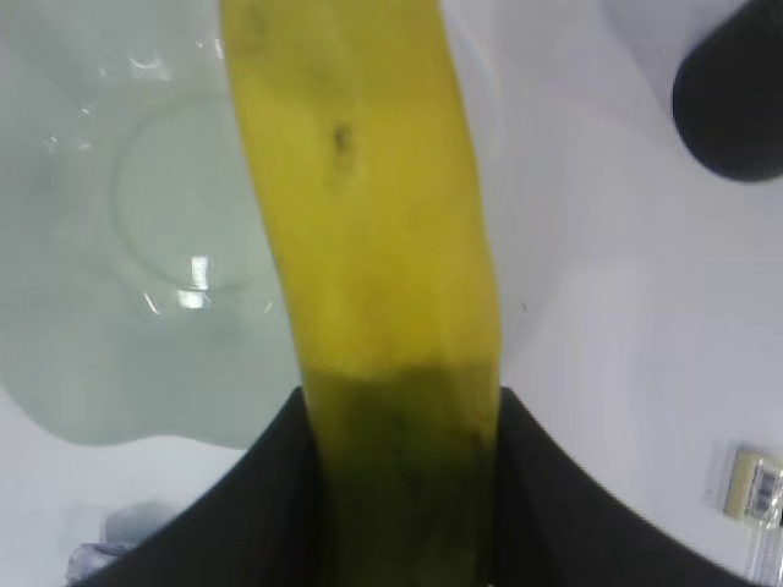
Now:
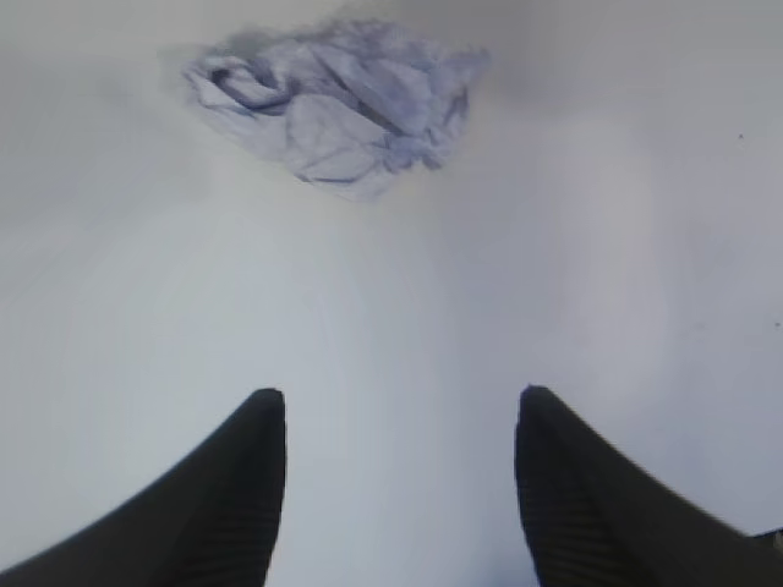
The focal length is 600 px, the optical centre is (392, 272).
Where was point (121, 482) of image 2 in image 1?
out of view
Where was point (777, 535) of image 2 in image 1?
out of view
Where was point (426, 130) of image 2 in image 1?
out of view
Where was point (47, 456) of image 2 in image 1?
out of view
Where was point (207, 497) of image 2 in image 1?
on the gripper
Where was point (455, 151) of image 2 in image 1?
out of view
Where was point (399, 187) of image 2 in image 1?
out of view
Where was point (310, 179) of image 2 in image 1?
out of view
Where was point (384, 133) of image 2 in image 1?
out of view
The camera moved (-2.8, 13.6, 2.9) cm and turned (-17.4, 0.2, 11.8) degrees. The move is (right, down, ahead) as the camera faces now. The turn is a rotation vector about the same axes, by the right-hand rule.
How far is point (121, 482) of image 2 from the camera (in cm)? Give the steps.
Match in image 1: out of view, so can't triangulate
Estimated depth ≈ 28.3 cm
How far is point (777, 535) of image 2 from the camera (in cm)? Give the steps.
Match in image 1: out of view, so can't triangulate
Estimated depth ≈ 33.4 cm
